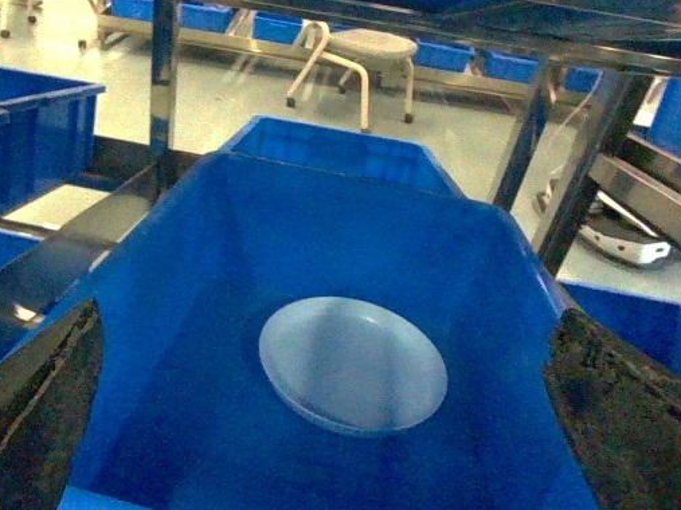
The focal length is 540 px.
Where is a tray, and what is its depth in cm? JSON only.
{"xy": [353, 367], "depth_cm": 54.5}
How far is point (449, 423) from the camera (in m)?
0.493
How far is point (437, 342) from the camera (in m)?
0.602
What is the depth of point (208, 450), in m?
0.437
